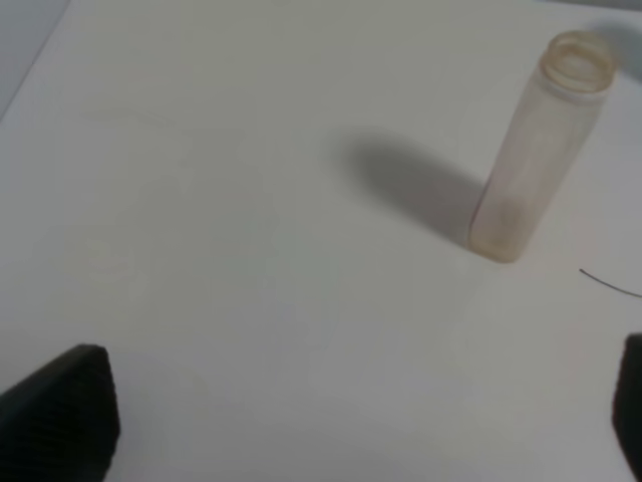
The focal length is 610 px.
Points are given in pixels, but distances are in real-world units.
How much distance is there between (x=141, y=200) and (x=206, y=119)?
8.5 cm

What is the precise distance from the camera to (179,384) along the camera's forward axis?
371 millimetres

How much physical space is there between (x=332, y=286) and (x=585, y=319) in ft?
0.548

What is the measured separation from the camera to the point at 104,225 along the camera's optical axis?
43.0cm

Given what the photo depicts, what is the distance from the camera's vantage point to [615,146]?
18.81 inches

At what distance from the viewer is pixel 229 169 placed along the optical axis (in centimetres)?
45.6

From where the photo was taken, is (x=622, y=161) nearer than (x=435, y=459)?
No

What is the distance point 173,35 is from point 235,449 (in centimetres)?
35.0

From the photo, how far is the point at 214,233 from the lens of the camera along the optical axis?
42.8cm

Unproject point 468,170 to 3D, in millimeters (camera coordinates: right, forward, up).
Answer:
(107, 459, 56)

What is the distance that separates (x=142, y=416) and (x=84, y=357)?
263 mm

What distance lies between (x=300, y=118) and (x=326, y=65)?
6.1cm

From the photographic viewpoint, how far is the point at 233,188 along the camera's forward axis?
17.63 inches

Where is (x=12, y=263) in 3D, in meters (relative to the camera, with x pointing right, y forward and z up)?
(-0.211, 0.413, -0.013)

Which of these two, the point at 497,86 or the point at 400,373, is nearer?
the point at 400,373

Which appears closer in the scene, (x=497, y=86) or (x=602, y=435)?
(x=602, y=435)

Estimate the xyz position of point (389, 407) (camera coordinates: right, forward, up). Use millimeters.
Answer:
(38, 369, -98)

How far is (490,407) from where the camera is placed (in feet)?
1.217

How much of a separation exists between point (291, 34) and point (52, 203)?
0.792 feet

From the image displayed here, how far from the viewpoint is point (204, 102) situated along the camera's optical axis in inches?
19.17

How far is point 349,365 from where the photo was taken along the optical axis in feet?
1.252
